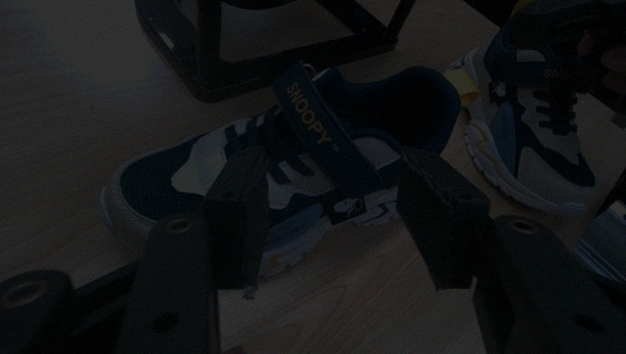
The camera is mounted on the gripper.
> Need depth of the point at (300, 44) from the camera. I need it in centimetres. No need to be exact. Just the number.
35
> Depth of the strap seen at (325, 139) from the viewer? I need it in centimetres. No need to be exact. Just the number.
16
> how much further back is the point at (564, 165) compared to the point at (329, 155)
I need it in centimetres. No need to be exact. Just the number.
11
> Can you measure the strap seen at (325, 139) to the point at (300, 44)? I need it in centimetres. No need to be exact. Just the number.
23
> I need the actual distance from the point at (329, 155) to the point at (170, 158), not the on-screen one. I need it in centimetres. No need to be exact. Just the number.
9
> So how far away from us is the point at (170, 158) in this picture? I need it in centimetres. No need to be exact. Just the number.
17
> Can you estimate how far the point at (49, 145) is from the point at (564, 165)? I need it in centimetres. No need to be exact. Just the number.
39
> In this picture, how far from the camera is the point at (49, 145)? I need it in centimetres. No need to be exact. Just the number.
21
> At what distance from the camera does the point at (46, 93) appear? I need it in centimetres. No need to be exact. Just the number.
23
